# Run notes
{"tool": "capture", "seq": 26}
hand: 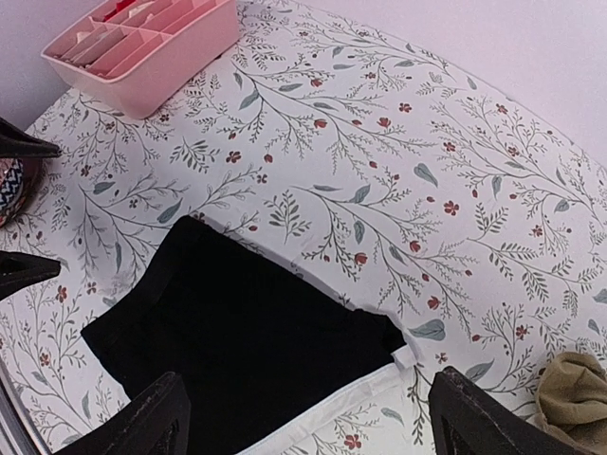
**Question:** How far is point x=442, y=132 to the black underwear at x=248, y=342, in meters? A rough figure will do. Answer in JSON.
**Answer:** {"value_m": 0.31}

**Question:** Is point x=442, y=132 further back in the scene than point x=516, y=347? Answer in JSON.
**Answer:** {"value": true}

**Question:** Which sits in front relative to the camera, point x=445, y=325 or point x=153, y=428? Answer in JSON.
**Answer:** {"value": "point x=153, y=428"}

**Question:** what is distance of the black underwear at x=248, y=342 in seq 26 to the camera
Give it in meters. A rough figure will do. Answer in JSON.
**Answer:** {"value_m": 0.25}

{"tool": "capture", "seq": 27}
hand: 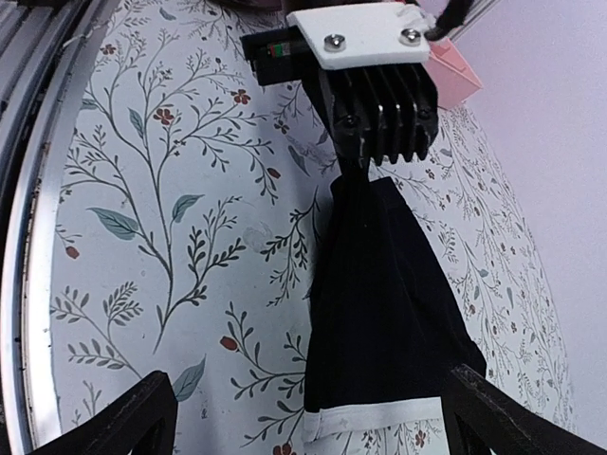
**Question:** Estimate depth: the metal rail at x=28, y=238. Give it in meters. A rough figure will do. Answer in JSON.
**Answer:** {"value_m": 0.13}

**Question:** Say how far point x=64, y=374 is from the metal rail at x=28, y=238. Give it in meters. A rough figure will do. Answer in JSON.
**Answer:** {"value_m": 0.08}

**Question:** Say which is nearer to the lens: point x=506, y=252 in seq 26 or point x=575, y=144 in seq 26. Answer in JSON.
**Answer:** {"value": "point x=506, y=252 in seq 26"}

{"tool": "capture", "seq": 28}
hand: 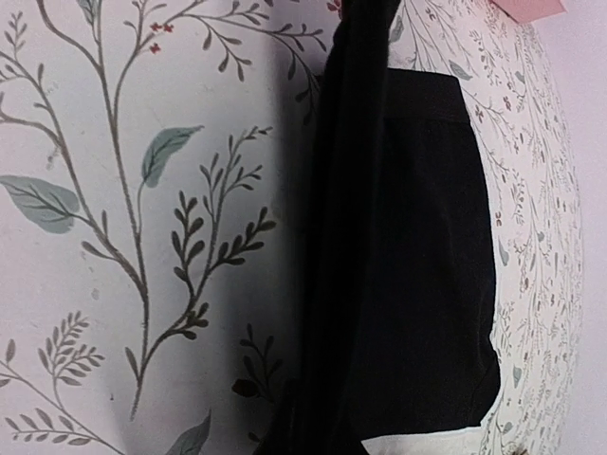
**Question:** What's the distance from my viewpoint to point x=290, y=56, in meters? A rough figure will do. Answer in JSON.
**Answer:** {"value_m": 0.13}

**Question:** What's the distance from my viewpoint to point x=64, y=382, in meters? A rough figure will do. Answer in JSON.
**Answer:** {"value_m": 0.08}

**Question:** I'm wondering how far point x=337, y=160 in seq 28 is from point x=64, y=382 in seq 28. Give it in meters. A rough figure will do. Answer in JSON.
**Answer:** {"value_m": 0.13}

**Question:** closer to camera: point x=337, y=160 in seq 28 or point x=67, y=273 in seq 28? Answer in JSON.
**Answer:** {"value": "point x=67, y=273 in seq 28"}

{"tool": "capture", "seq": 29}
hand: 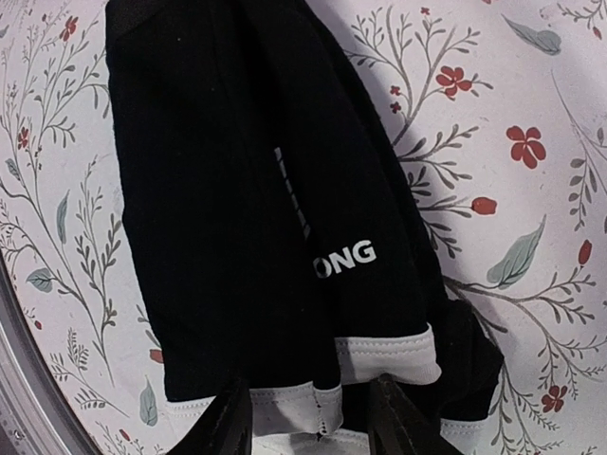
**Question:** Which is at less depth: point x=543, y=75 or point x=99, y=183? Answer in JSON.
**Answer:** {"value": "point x=543, y=75"}

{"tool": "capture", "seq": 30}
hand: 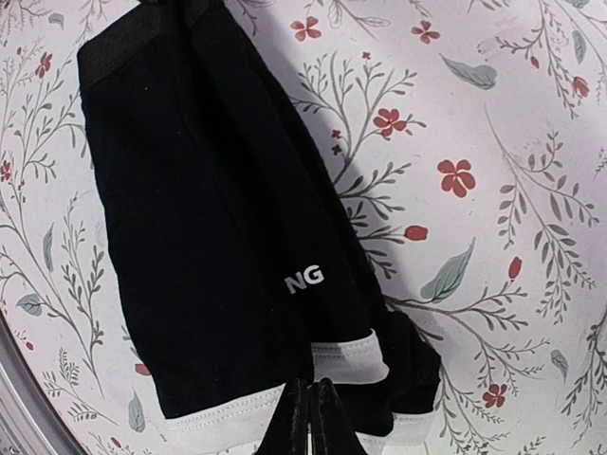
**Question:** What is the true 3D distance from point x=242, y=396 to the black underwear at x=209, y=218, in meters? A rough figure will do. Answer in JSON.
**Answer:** {"value_m": 0.06}

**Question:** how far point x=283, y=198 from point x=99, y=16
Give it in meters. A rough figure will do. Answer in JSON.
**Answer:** {"value_m": 0.17}

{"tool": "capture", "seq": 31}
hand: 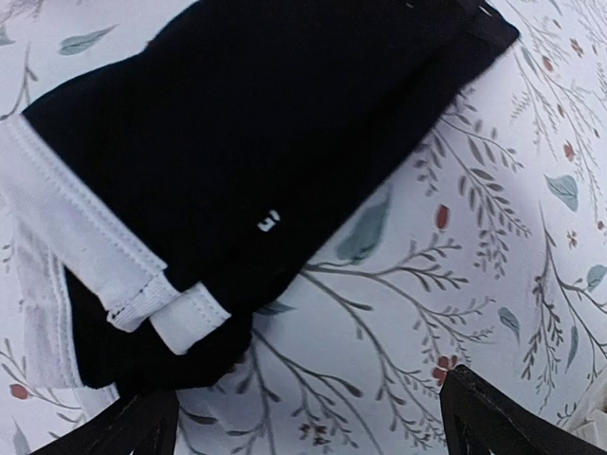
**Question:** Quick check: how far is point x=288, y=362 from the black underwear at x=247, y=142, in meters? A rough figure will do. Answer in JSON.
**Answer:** {"value_m": 0.07}

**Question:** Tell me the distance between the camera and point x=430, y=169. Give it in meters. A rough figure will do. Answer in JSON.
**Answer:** {"value_m": 0.12}

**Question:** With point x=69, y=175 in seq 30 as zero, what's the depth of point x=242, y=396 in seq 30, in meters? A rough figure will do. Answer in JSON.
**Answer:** {"value_m": -0.04}

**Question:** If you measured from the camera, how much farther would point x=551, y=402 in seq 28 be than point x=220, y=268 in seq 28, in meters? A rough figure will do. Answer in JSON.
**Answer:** {"value_m": 0.22}

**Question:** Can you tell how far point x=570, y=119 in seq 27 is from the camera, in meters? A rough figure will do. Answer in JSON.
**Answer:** {"value_m": 0.46}

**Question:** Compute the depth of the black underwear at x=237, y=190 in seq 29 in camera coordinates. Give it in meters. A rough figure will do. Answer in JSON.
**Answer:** {"value_m": 0.09}

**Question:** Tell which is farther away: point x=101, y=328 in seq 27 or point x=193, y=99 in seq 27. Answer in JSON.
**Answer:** {"value": "point x=193, y=99 in seq 27"}

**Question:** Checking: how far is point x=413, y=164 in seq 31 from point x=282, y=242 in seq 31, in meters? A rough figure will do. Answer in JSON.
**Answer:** {"value_m": 0.06}

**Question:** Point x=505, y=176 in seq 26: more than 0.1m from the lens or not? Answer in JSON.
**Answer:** {"value": true}

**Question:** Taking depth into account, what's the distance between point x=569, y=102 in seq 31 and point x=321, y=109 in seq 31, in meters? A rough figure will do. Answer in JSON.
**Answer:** {"value_m": 0.17}

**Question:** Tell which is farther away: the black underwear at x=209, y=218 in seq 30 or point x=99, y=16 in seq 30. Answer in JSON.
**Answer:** {"value": "point x=99, y=16 in seq 30"}

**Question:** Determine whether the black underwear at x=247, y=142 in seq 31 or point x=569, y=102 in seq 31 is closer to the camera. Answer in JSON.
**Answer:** {"value": "black underwear at x=247, y=142 in seq 31"}

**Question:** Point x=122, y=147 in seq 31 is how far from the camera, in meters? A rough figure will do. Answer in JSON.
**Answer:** {"value_m": 0.08}

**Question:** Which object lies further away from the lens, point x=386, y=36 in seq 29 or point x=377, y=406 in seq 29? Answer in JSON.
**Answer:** {"value": "point x=386, y=36 in seq 29"}

